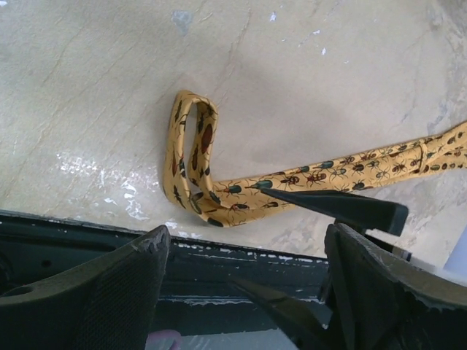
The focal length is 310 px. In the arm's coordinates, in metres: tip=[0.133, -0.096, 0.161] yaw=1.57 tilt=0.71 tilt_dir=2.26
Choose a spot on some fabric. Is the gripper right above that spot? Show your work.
Fabric: pixel (230, 203)
Where the gripper would land: (159, 147)
Error right in the picture ≈ 0.052 m
Error up in the picture ≈ -0.059 m
Picture right, in the arm's axes = (cos(yaw), sin(yaw)) = (cos(1.57), sin(1.57)) = (0.001, 1.000)
Picture up, in the arm's axes = (-sin(yaw), cos(yaw)) = (-1.000, 0.001)
Move = error right × picture right + error up × picture up = 0.052 × (0.001, 1.000) + (-0.059) × (-1.000, 0.001) = (0.059, 0.052) m
Goal = tip + move = (0.133, -0.096) + (0.059, 0.052) = (0.192, -0.044) m
Length of the move = √(0.059² + 0.052²) = 0.079 m
Lined up (within 0.02 m)? 0.079 ≥ 0.02, so no
